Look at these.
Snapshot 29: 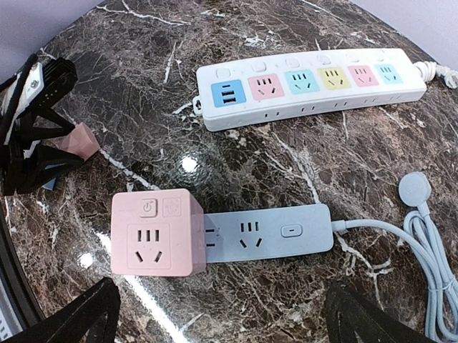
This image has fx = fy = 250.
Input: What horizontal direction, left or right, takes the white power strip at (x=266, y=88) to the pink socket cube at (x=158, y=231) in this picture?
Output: left
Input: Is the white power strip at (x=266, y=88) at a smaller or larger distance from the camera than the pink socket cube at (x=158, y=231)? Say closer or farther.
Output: farther
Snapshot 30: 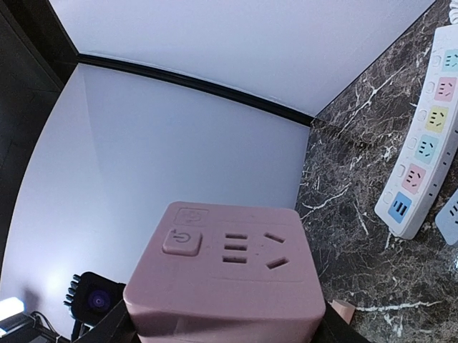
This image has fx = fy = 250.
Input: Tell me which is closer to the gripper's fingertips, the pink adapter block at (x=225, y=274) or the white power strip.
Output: pink adapter block
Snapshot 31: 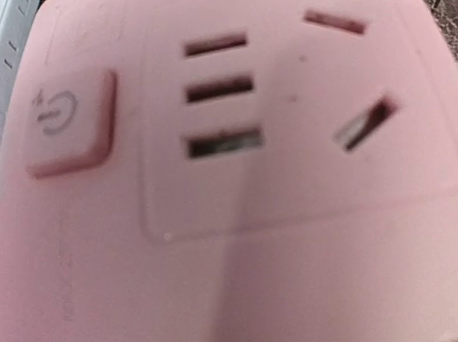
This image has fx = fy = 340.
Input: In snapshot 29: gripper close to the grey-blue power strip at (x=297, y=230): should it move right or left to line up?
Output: right
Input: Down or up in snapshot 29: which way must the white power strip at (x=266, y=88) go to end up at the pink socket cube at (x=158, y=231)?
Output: down
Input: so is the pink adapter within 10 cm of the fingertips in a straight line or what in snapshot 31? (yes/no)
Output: yes
